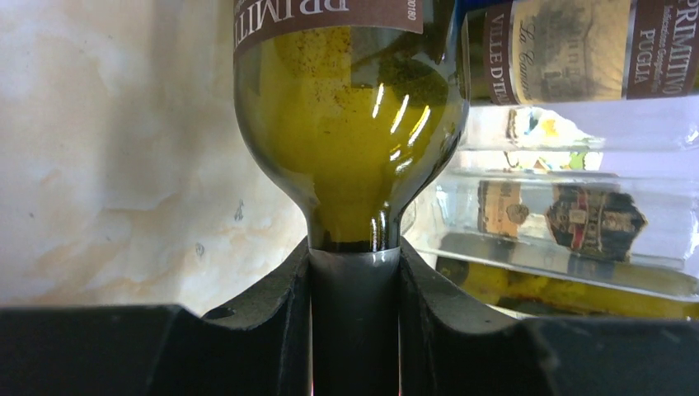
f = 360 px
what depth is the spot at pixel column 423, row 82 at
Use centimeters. I'd say 9 cm.
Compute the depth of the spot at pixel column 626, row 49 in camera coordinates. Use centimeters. The depth is 18 cm.
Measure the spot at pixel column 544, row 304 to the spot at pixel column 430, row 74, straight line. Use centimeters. Estimated: 30 cm.
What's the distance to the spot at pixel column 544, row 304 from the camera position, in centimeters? Depth: 31 cm.
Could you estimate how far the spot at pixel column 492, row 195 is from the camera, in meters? It's 0.33 m away.
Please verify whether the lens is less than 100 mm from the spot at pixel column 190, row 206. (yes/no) no
